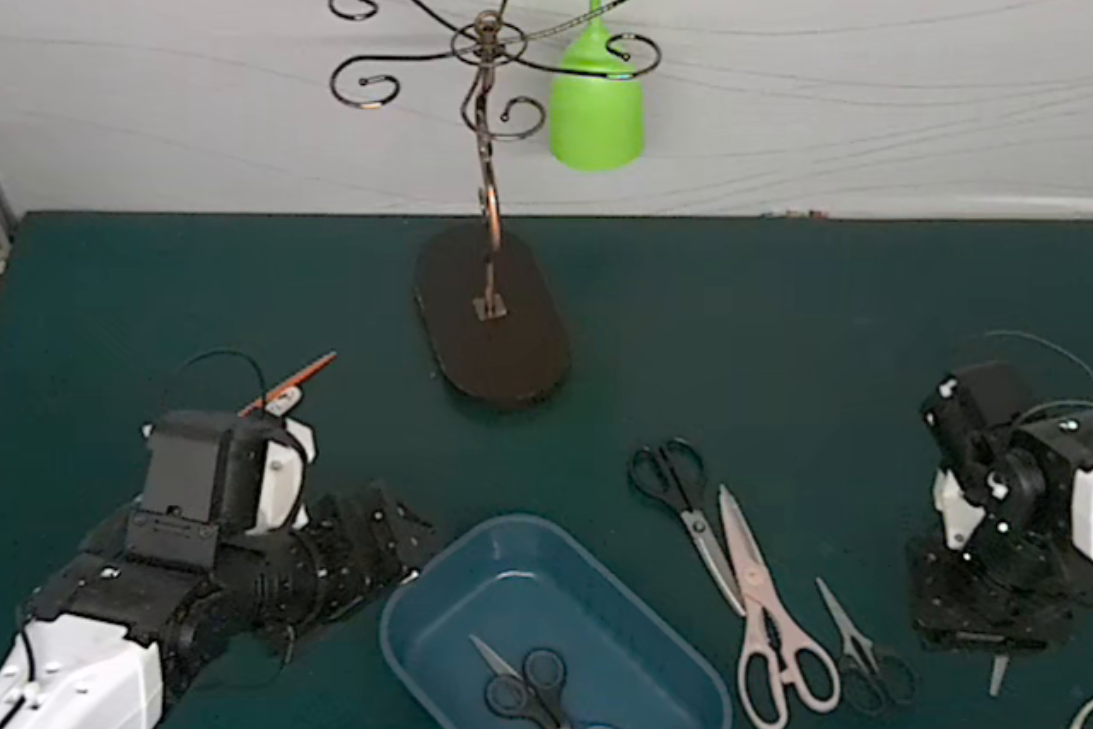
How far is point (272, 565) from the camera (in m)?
0.721
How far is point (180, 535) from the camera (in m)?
0.658
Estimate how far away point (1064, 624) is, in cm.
79.6
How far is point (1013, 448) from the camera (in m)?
0.682
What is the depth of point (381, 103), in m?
0.852
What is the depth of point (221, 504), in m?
0.676
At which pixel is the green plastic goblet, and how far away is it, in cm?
(593, 98), 100.7 cm
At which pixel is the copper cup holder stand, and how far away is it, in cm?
(492, 308), 114.7 cm
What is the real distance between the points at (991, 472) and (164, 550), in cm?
44.8
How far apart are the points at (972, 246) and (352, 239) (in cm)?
60.2
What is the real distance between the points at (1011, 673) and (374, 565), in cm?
50.1
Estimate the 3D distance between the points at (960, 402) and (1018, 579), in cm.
11.0
